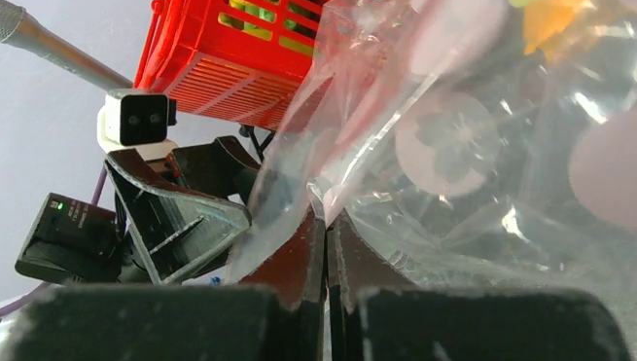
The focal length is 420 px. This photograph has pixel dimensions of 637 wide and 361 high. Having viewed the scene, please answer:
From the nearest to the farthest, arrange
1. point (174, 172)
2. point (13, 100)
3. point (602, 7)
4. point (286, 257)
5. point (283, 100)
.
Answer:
1. point (286, 257)
2. point (602, 7)
3. point (174, 172)
4. point (283, 100)
5. point (13, 100)

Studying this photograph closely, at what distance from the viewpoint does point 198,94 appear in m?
0.432

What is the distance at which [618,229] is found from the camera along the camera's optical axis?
223mm

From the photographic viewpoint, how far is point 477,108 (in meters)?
0.249

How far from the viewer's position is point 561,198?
9.25 inches

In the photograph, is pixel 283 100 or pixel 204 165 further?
pixel 283 100

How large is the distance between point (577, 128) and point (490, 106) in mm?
48

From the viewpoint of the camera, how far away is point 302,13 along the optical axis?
33.8cm

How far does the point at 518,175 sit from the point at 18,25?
55.9cm

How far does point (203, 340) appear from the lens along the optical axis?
32mm

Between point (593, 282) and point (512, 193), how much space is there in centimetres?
6.7

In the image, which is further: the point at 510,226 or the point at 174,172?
the point at 174,172

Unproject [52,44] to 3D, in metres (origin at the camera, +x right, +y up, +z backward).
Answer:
(-0.335, 0.172, -0.529)

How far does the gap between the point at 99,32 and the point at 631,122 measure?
887mm

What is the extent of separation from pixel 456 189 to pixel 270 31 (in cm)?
18.3

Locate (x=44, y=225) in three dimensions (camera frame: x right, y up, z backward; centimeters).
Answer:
(-20.8, -3.4, -32.5)

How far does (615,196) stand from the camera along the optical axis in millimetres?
220

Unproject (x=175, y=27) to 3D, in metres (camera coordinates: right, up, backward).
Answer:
(-0.094, 0.101, -0.274)

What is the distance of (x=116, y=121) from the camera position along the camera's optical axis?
319 millimetres

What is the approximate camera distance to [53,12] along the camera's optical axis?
2.574ft

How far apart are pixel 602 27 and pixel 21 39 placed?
0.587 m

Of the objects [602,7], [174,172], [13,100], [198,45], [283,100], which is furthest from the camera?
[13,100]

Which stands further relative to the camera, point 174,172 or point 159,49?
point 174,172
